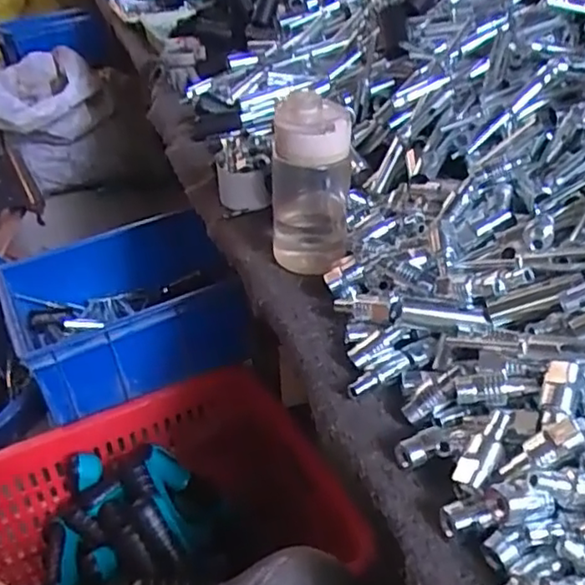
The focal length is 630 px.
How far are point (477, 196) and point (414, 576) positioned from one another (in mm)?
333

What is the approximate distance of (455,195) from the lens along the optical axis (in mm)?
551

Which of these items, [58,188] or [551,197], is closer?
[551,197]

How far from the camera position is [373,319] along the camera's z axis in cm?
51.3

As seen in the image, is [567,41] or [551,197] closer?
[551,197]

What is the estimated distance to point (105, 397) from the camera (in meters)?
0.92

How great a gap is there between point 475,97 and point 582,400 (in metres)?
0.39

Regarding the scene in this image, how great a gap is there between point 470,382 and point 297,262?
0.25 meters

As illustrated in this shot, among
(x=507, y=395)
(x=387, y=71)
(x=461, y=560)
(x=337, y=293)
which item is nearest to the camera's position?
(x=461, y=560)

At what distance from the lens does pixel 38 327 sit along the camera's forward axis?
3.552 ft

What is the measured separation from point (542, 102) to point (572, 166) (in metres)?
0.10

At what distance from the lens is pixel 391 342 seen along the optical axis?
491 mm

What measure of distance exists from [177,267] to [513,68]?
2.348ft

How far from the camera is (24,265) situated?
1.12 m

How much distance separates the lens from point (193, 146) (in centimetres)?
91.2

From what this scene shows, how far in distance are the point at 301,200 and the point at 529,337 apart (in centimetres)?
28.7

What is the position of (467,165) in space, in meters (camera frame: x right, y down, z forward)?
(0.173, -0.125, 0.612)

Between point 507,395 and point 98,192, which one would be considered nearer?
point 507,395

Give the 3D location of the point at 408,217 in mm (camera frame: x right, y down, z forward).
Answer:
(110, -71, 593)

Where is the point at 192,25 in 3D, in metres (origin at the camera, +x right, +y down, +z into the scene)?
(-0.185, -0.497, 1.170)

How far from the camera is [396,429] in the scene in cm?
45.0

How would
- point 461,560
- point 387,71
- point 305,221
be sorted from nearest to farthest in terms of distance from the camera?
point 461,560
point 305,221
point 387,71

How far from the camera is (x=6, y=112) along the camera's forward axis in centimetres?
187.0
